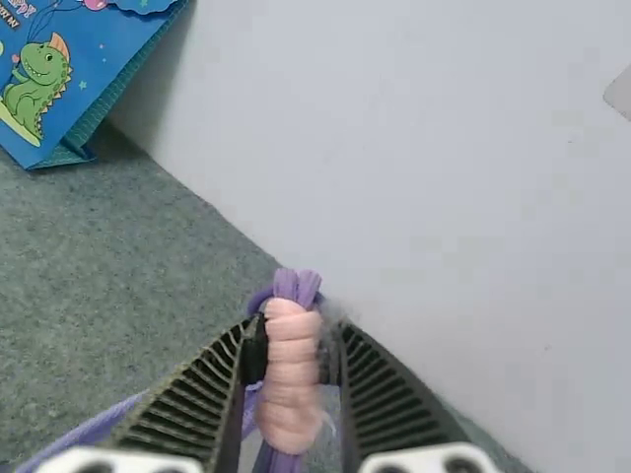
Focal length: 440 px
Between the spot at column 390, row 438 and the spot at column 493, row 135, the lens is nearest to the spot at column 390, row 438.
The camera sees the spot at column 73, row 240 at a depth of 17.6 inches.
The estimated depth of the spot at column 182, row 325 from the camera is 17.0 inches.
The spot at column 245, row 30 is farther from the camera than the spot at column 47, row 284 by 2.9 inches.
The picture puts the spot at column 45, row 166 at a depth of 19.3 inches.
